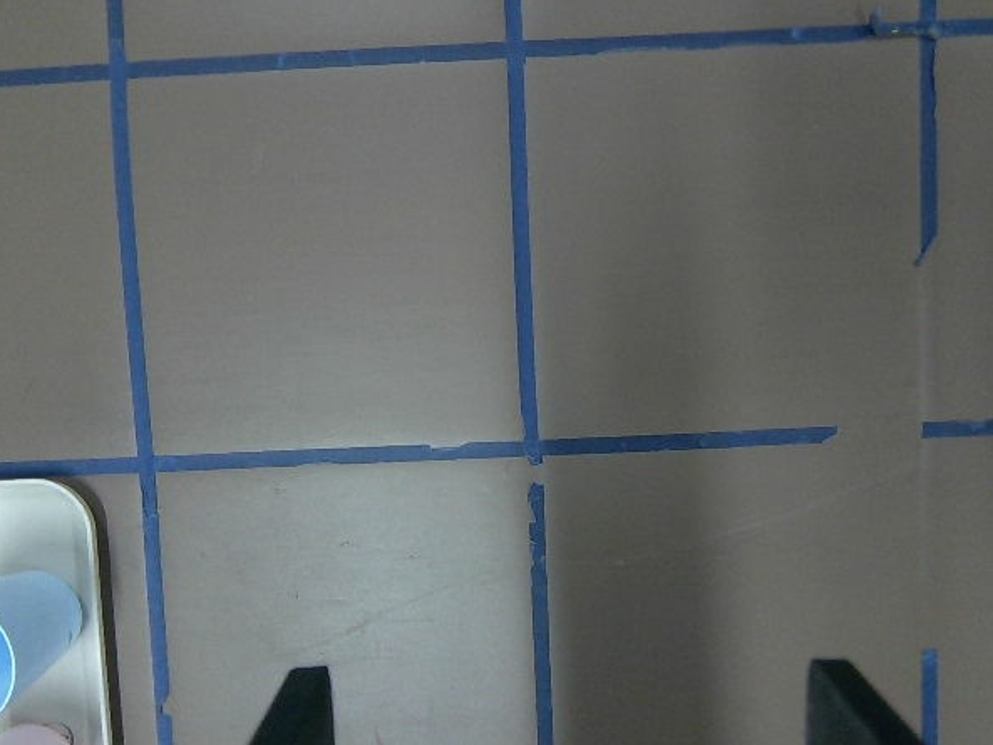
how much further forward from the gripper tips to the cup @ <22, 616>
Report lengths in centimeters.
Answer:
roughly 25.4 centimetres
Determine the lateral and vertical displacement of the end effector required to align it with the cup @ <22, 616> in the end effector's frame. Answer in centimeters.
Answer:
27.9 centimetres left and 9.0 centimetres down
